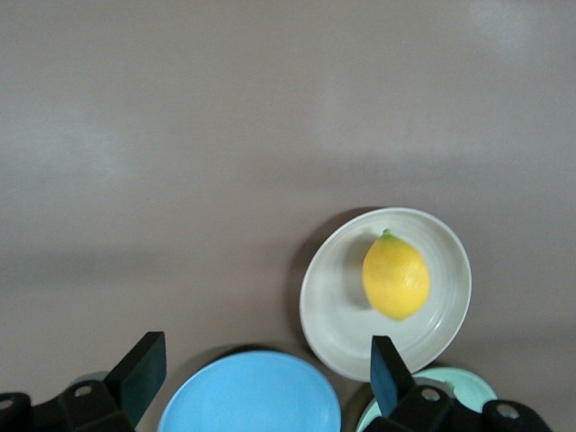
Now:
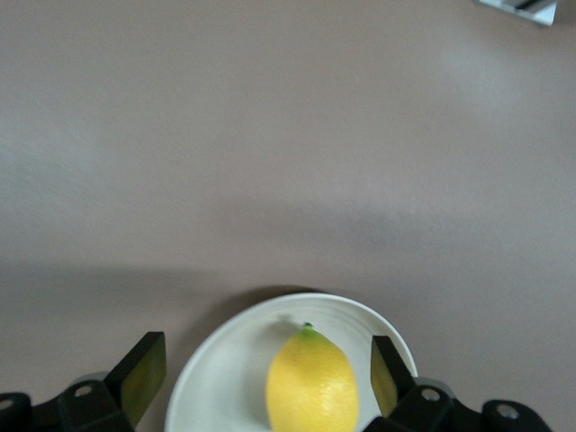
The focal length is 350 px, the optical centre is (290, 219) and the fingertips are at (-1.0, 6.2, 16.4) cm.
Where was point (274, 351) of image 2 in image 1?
[364, 253]
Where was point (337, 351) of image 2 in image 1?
[409, 246]
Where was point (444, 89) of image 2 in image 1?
[474, 38]
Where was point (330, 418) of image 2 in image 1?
[412, 289]
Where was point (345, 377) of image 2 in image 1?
[418, 261]
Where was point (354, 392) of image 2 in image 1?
[425, 270]
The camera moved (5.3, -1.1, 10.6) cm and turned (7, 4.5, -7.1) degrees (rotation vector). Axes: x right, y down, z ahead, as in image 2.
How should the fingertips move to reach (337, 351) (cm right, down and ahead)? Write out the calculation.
Match in image 1: (409, 246)
Lens distortion: small
Without the rotation = (409, 246) rotated by (-7, -4.5, 7.1) degrees = (374, 301)
Shift in y = 301 - 351 = -50 px
Pixels from centre = 301 - 219 = 82 px
Depth = (focal length * move down - pixels from centre * move ahead) / shift = (350 * (-1.1) - 82 * 10.6) / (-50) = (-385 - 869.2) / (-50) = -1254.2 / (-50) = 25.1 cm
Right of the camera = (x - centre x) * depth / focal length = (337 - 290) * 25.1 / 350 = 3.4 cm
Down from the camera = (y - centre y) * depth / focal length = (351 - 219) * 25.1 / 350 = 9.5 cm
Offset = (right, down, depth) - fingertips = (3.4, 9.5, 25.1) - (-1.0, 6.2, 16.4) = (4.4, 3.3, 8.7) cm
Is that point where the fingertips would close? no
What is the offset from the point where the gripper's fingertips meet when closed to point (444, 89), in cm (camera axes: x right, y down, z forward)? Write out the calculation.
Match in image 1: (474, 38)
Lens distortion: small, but the parallax is too slight for a reliable depth
Depth by eye ~ 29.9 cm
Right of the camera ~ 13.2 cm
Down from the camera ~ -11.3 cm
Offset = (right, down, depth) - fingertips = (13.2, -11.3, 29.9) - (-1.0, 6.2, 16.4) = (14.2, -17.5, 13.5) cm
Is that point where the fingertips would close? no
